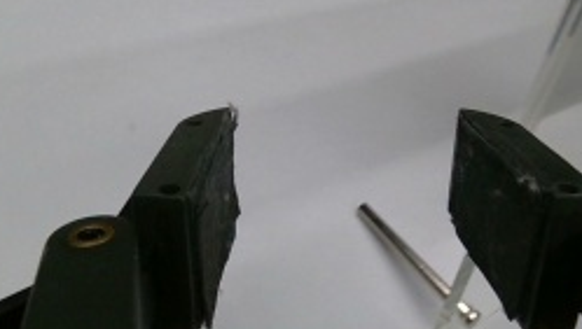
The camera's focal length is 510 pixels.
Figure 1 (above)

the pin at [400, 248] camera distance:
22.8 cm
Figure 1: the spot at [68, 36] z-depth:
28.1 cm
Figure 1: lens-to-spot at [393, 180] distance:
25.7 cm
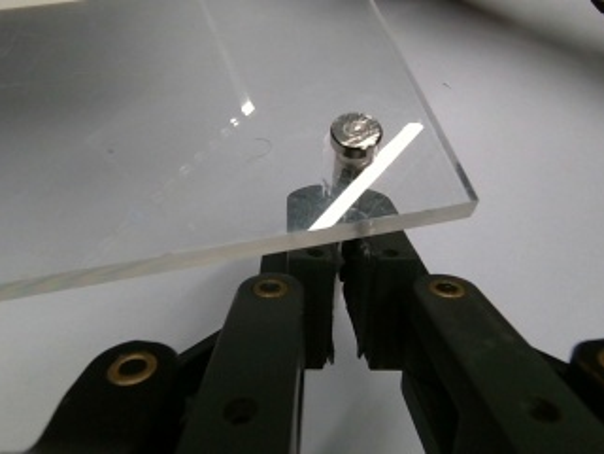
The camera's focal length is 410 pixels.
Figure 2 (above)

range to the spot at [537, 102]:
20.5 cm
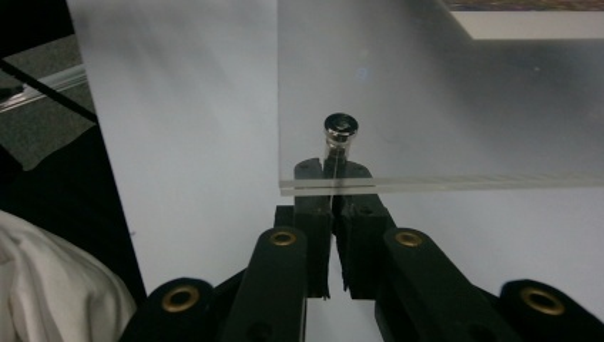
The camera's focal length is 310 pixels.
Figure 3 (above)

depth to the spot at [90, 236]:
24.6 cm
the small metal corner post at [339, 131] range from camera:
8.0 cm
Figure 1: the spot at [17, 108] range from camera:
24.0 cm
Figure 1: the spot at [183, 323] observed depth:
8.2 cm
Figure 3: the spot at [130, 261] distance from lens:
23.9 cm
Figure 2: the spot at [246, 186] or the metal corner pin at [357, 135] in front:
the metal corner pin at [357, 135]
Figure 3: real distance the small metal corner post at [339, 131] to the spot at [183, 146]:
13.1 cm
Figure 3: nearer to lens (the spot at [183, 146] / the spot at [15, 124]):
the spot at [183, 146]
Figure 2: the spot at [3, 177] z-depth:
13.1 cm
